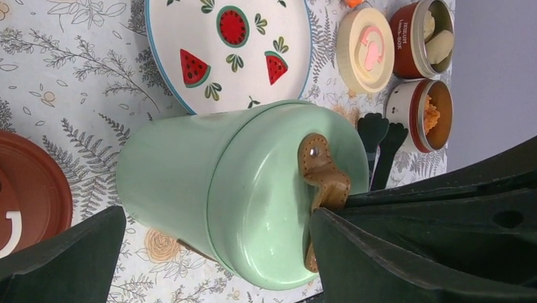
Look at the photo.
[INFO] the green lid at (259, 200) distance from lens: 6.5 inches
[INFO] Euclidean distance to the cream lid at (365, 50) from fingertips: 16.3 inches
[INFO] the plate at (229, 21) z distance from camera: 13.5 inches
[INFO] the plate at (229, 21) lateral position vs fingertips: 0.3 inches right
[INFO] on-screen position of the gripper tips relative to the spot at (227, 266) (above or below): above
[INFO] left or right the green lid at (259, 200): right
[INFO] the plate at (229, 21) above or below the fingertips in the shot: above
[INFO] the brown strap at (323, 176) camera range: 6.7 inches
